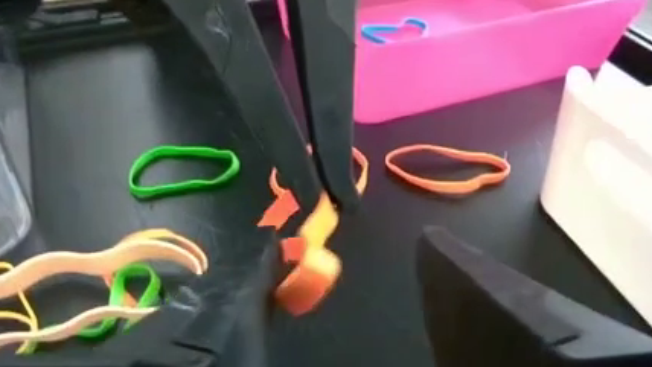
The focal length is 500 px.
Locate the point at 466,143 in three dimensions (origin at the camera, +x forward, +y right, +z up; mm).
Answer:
(342, 96, 27)

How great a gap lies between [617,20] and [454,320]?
0.385m

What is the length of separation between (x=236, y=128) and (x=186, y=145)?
3.7 cm

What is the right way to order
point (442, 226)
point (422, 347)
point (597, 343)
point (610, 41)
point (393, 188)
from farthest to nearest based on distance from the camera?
point (610, 41)
point (393, 188)
point (442, 226)
point (422, 347)
point (597, 343)

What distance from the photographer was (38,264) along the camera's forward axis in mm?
246

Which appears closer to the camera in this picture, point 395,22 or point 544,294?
point 544,294

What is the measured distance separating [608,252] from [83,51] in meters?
0.430

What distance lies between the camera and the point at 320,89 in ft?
0.334

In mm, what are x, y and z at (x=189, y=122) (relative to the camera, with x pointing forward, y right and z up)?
(355, -99, 44)

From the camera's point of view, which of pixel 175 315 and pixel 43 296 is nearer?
pixel 175 315

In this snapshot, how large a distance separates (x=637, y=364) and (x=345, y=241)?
0.749 feet

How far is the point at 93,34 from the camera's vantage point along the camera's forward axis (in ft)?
1.429

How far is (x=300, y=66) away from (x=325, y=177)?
2.4 cm

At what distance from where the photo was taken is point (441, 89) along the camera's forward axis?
1.174 ft

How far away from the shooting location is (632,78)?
40.6 cm

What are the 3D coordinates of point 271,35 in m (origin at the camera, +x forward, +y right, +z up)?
(0.450, -0.050, 0.136)

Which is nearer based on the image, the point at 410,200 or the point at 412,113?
the point at 410,200

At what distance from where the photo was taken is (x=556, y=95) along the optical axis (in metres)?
0.386

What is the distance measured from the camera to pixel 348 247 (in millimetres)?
273

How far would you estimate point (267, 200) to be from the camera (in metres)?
0.299

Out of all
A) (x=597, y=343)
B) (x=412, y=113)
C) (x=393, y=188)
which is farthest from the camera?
(x=412, y=113)

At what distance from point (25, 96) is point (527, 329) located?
41.4cm

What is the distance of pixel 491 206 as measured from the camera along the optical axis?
0.977 feet
